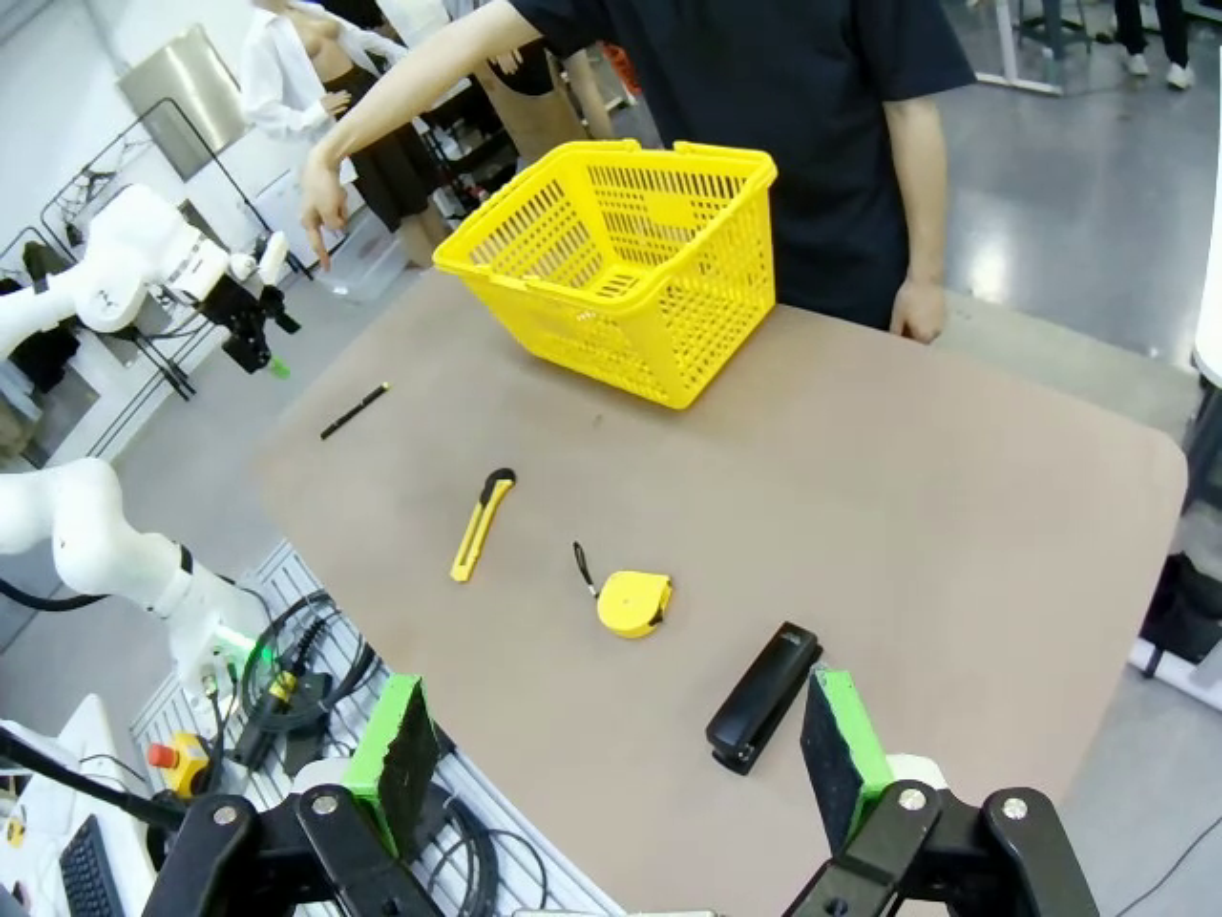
Can you tell how far the black stapler is from the camera?
46.8 cm

How far into the scene is the basket, counting from the camera?
93.7 cm

Report the longest visible dimension of the black stapler.
12.0 cm

